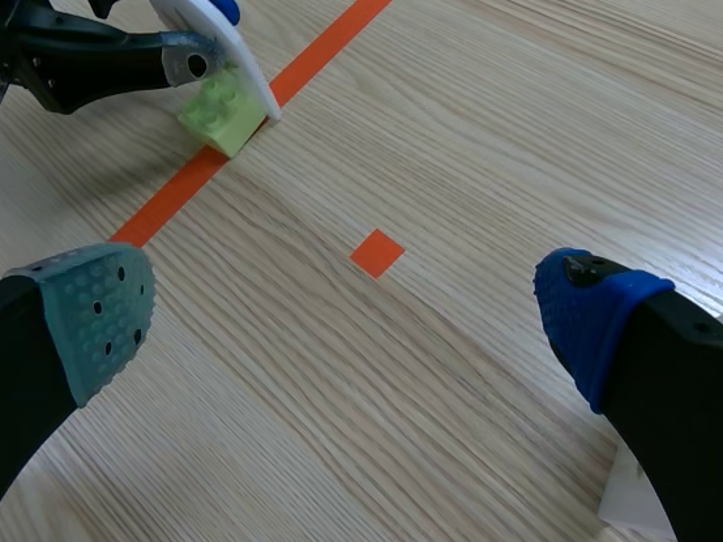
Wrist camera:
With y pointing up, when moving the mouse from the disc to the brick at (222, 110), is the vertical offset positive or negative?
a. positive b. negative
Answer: b.
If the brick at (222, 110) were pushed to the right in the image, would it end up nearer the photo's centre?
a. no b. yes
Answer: b.
